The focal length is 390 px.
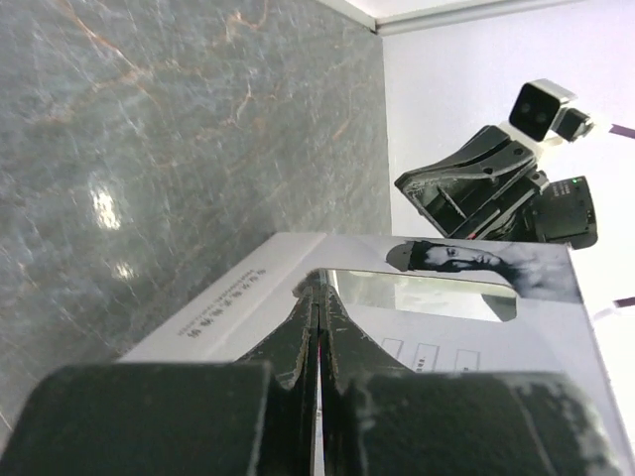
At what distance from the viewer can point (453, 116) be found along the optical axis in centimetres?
74.0

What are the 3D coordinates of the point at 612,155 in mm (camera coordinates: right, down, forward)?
(493, -143, 654)

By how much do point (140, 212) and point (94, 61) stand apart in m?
0.092

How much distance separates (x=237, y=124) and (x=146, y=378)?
13.33 inches

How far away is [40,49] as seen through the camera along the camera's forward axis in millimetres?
195

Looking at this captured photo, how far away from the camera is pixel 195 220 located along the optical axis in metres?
0.303

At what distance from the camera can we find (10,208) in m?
0.186

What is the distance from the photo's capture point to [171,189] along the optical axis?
279 mm

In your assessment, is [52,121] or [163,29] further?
[163,29]

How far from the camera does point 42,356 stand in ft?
0.663

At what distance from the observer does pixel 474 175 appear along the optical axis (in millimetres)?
315

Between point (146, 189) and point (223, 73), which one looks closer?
point (146, 189)

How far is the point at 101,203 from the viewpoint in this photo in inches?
9.04

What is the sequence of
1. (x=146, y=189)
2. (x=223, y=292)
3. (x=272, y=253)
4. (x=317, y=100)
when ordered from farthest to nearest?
(x=317, y=100) > (x=272, y=253) > (x=223, y=292) > (x=146, y=189)

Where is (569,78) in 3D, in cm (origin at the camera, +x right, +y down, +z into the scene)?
(42.0, -27.4, 65.6)

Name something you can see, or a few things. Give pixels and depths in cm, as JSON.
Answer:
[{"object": "white lid", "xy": [238, 302], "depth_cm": 28.7}]

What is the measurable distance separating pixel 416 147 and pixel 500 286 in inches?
22.92

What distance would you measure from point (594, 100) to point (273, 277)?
66.1 cm
